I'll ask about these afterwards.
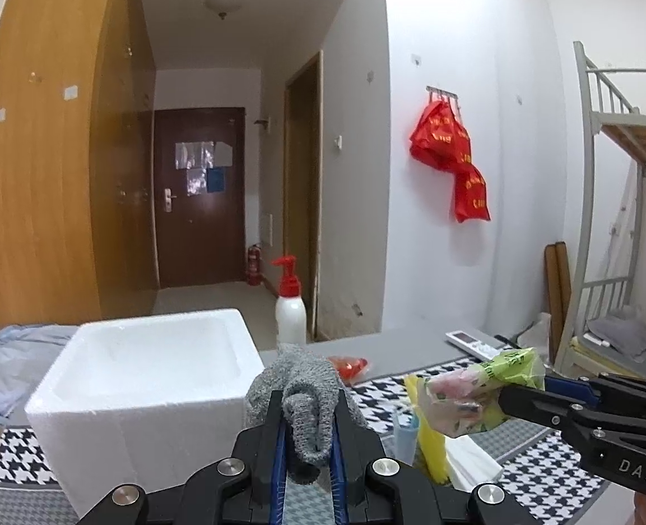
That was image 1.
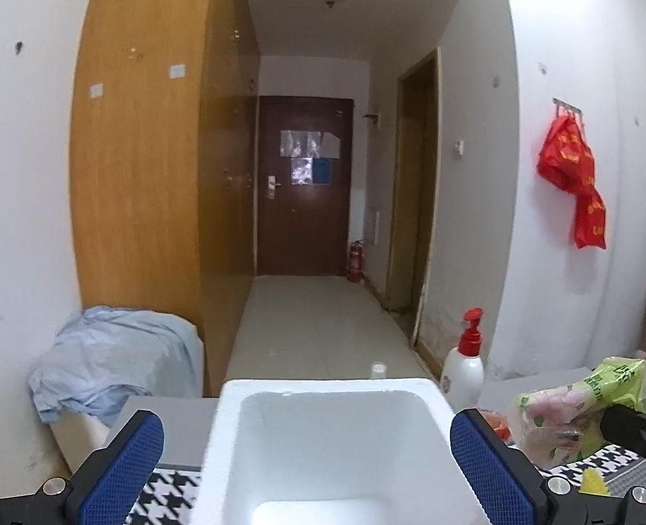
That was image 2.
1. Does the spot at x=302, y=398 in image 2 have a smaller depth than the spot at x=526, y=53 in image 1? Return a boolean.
true
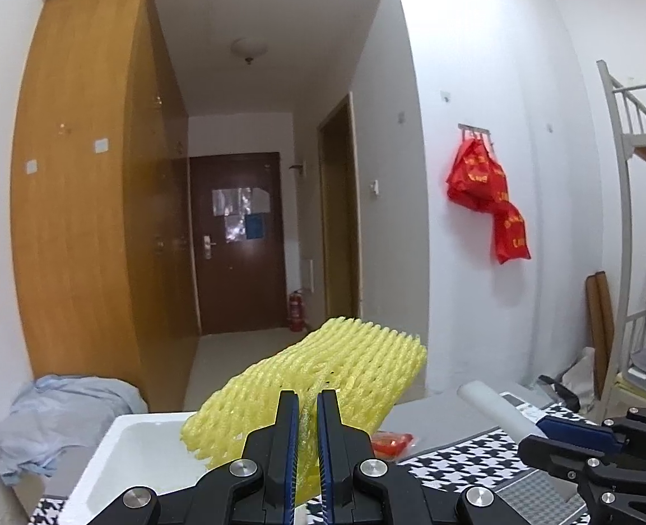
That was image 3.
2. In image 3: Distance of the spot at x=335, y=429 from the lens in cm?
roughly 9.2 cm
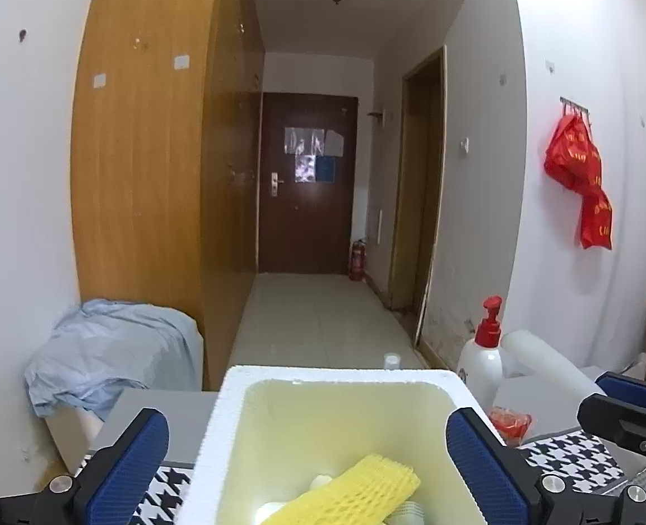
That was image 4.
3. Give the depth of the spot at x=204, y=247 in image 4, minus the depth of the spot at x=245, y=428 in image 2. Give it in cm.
110.2 cm
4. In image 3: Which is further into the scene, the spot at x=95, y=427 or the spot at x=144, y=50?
the spot at x=144, y=50
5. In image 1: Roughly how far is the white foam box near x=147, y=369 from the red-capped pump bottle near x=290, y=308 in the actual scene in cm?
roughly 19.8 cm
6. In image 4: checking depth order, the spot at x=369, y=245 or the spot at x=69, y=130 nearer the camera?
the spot at x=69, y=130
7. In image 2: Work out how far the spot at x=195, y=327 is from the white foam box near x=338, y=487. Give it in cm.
roughly 120.5 cm
